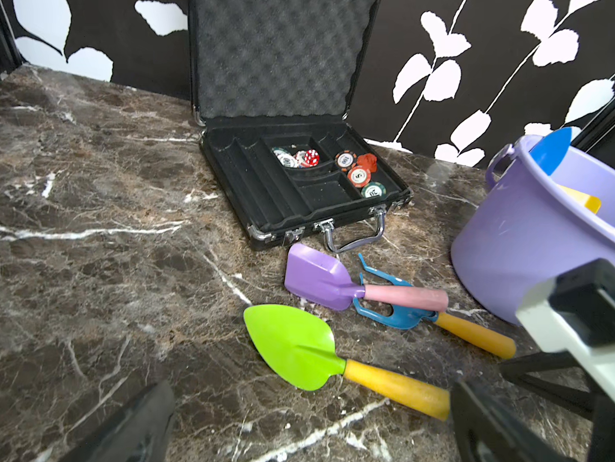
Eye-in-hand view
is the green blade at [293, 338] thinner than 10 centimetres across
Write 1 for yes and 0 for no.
1
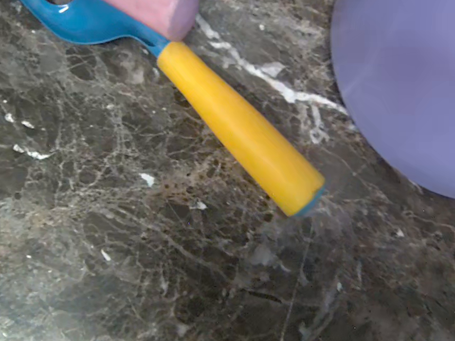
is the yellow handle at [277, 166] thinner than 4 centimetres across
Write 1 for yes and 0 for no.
1
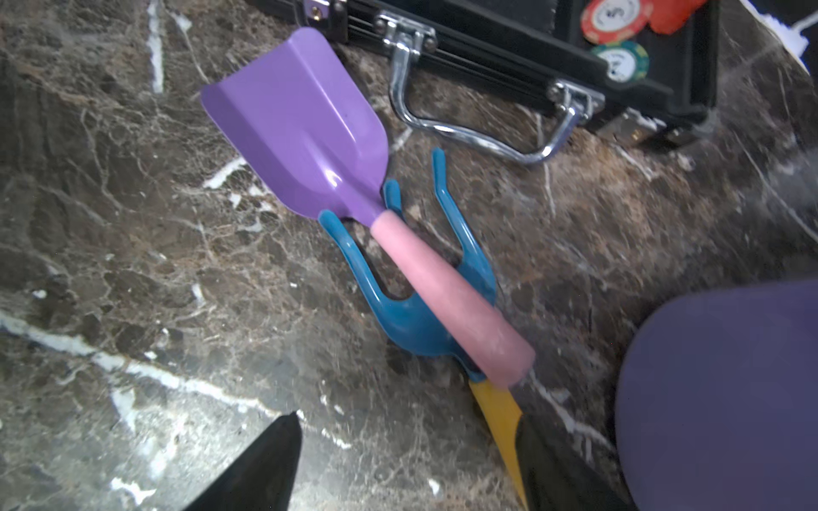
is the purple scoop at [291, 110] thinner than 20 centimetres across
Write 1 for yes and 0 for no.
1
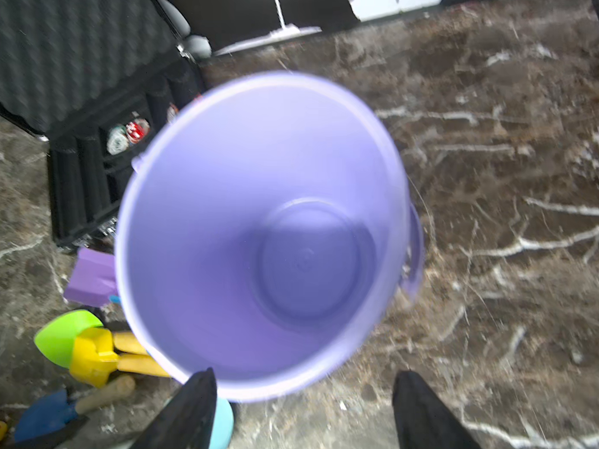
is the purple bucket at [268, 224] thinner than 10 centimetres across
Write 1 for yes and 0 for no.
0
